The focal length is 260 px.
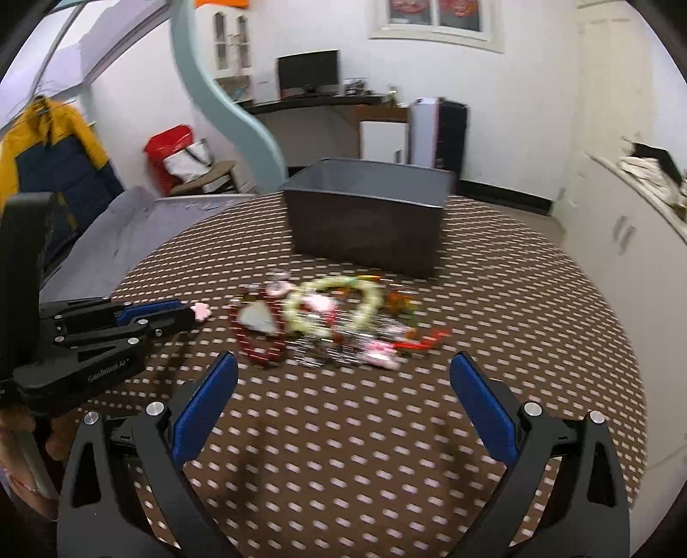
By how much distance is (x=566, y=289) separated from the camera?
19.7cm

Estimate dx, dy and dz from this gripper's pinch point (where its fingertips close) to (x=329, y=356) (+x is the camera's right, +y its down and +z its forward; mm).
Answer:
(-10, 12, 39)

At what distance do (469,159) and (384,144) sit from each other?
90.2cm

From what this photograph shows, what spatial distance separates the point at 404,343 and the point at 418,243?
80 mm

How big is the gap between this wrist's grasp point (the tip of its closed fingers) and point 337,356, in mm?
40

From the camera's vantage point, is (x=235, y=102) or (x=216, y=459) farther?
(x=235, y=102)

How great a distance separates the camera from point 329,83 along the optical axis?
1586mm

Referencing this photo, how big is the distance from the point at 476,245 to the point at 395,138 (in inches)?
52.44

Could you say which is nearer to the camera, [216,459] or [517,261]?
[216,459]

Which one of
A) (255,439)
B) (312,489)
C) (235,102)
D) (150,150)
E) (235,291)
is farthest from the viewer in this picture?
(235,102)

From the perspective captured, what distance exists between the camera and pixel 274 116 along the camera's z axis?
1961 mm

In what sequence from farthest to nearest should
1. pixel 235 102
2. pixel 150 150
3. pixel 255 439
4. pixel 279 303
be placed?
pixel 235 102 > pixel 150 150 > pixel 279 303 > pixel 255 439

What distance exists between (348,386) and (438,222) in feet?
0.424

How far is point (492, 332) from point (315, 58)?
7.060 feet

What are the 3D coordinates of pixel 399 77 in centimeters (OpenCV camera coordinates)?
(41.4, -150.6, 151.9)

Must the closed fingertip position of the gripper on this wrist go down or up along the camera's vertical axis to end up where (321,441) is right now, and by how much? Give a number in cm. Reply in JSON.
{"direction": "down", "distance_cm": 5.2}

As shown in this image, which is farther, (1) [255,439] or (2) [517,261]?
(2) [517,261]

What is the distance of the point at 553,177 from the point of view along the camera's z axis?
1589 millimetres

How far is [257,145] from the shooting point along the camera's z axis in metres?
0.688

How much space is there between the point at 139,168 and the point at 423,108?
68.56 inches

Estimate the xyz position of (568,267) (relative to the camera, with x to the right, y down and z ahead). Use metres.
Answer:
(0.256, -0.015, 0.221)

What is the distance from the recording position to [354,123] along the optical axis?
1867 millimetres

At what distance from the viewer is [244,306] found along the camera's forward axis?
206 mm

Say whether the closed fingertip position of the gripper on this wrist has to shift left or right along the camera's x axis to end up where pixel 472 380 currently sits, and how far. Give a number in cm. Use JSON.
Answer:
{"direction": "right", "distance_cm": 4.9}

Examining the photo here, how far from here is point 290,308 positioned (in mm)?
186

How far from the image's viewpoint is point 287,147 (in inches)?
84.71

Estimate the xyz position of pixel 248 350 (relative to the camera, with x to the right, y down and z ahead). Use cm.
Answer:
(-6.5, 4.8, 17.2)
